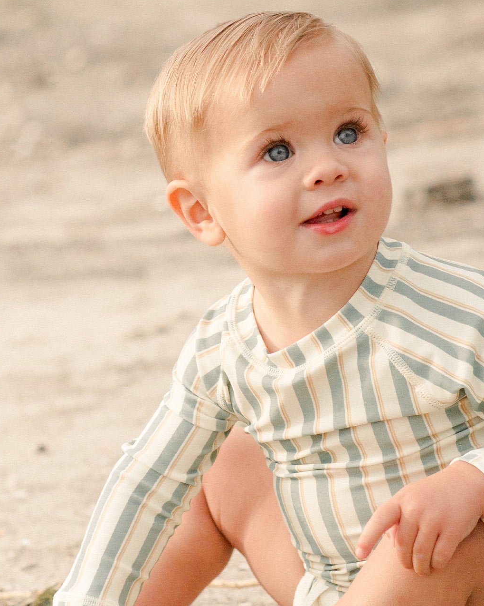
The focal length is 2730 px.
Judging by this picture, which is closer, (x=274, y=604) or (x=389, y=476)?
(x=389, y=476)

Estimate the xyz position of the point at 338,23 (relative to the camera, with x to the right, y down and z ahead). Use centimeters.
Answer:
(55, -160, 1575)

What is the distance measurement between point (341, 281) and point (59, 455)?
2986 millimetres

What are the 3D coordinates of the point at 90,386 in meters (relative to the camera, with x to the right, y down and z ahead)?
(-0.44, 0.24, 7.89)

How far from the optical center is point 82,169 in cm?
1301

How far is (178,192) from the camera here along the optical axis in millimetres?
4200

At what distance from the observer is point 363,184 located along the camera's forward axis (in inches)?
153

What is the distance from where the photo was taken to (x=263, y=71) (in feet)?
12.6

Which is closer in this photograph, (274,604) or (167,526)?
(167,526)

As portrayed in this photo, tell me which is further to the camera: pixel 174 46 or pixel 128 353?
pixel 174 46

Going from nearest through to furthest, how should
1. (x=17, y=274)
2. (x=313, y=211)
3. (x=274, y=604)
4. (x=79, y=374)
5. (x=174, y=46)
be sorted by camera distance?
(x=313, y=211), (x=274, y=604), (x=79, y=374), (x=17, y=274), (x=174, y=46)

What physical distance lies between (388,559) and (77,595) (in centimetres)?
70

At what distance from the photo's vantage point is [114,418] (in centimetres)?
734

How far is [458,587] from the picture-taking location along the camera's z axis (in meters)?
3.78

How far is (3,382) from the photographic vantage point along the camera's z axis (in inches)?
321

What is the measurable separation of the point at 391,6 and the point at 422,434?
40.0ft

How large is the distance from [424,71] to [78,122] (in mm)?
1814

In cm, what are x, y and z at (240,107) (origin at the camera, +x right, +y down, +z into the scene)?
(0, -28, 388)

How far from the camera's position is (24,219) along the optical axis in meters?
11.8

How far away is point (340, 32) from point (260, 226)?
31 centimetres

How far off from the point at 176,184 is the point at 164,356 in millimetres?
4093

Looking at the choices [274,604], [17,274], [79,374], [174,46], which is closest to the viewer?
[274,604]

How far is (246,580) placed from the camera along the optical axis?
5714 mm
